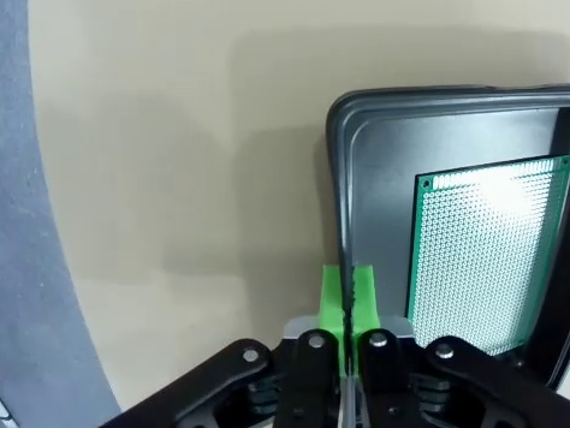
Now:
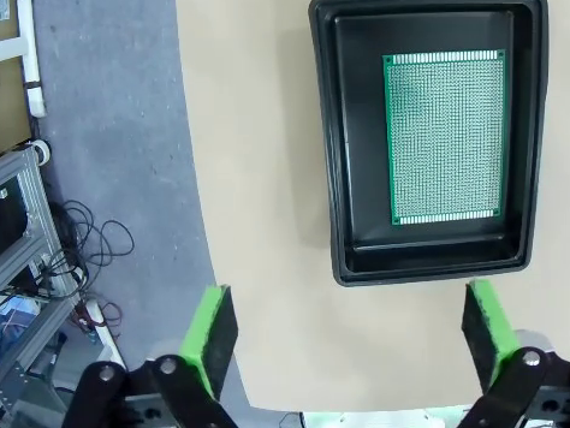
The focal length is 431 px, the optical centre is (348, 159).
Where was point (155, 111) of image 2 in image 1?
[9, 130]
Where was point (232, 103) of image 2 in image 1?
[151, 256]
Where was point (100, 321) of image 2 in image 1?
out of view
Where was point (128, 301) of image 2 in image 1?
out of view
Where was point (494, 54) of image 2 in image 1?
[557, 163]
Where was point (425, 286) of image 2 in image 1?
hidden
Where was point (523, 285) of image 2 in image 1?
hidden
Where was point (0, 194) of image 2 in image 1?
out of view
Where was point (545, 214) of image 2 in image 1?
hidden
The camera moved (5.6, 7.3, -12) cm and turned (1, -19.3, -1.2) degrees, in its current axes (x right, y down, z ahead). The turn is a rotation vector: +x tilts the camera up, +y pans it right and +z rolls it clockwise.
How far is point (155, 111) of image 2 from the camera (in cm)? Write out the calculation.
Match in image 1: (9, 130)
Lens distortion: too large to triangulate
Estimated depth ≈ 117.1 cm
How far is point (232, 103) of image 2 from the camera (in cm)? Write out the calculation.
Match in image 1: (151, 256)
Lens distortion: too large to triangulate
Estimated depth ≈ 27.7 cm
